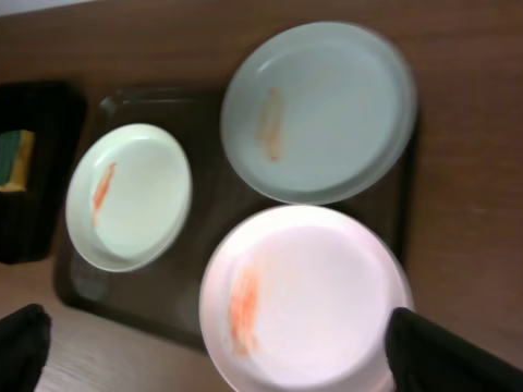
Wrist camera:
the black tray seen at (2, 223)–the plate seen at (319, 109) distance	19.6 inches
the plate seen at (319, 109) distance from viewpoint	14.4 inches
